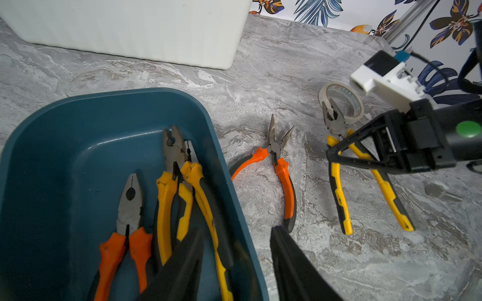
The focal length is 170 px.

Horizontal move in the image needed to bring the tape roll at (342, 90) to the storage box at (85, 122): left.
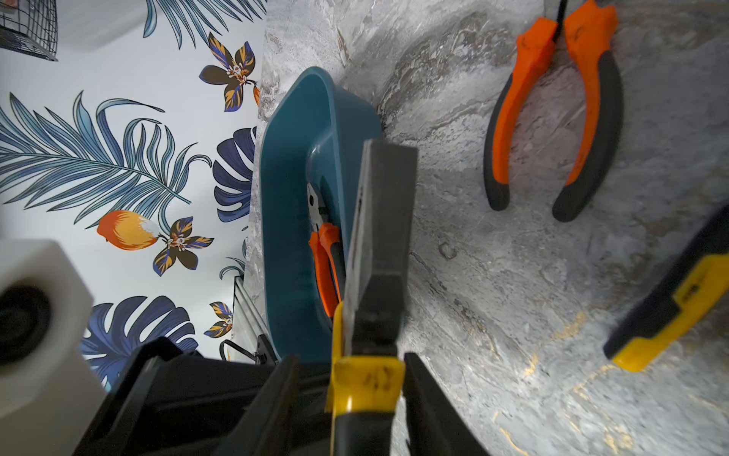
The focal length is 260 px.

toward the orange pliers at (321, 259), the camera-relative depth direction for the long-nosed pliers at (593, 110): farther
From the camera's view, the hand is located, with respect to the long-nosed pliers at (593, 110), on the left.
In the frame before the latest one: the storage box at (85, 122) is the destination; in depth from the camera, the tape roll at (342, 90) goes closer
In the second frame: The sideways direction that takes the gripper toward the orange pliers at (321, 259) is left.
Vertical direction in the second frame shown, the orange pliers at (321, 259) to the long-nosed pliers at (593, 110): up.
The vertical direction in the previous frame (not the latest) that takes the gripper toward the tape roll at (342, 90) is up.
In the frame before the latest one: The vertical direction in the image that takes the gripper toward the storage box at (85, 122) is up.
